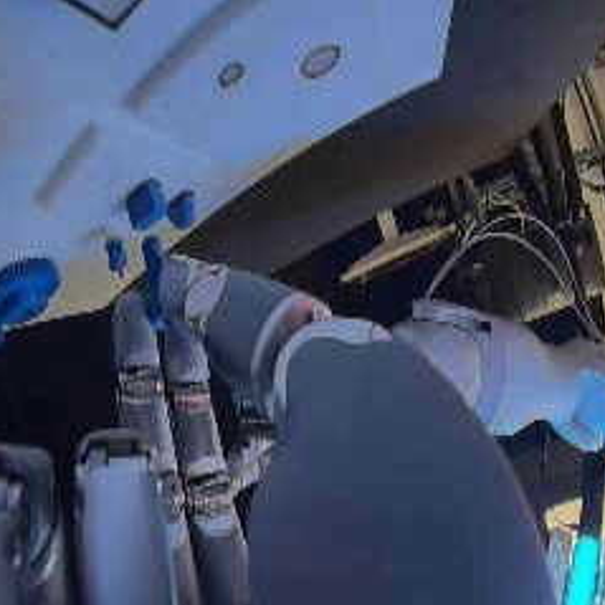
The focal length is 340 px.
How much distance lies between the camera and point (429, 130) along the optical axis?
350 millimetres

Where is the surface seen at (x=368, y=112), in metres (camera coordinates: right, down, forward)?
(0.053, -0.123, 0.263)

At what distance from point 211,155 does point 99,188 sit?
0.070m

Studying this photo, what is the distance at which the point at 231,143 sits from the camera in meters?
0.208

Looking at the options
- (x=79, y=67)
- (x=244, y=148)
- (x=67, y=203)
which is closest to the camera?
(x=79, y=67)

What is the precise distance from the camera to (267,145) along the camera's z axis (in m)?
0.238

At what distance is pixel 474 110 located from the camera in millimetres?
335

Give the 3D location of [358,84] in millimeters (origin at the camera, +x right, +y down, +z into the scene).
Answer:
(38, -117, 216)

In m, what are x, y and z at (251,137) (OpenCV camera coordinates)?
(-0.030, -0.087, 0.215)

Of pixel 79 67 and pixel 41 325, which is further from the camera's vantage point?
pixel 41 325

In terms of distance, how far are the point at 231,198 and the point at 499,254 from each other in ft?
4.476

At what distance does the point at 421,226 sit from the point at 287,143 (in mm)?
1336

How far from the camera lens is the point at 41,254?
7.26 inches

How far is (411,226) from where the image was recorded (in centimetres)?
149.0

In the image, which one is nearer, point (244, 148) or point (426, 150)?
point (244, 148)

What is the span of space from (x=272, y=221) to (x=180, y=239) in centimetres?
13.4

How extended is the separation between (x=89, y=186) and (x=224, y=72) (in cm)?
8.6

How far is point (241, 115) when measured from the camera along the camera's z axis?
0.185 metres

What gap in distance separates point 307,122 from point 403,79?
7.5 cm

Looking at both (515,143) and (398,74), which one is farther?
(515,143)

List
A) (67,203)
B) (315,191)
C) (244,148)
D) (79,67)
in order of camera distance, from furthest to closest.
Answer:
(315,191) → (244,148) → (67,203) → (79,67)

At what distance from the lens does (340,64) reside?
0.185 meters

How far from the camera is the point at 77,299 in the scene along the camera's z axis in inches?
11.16
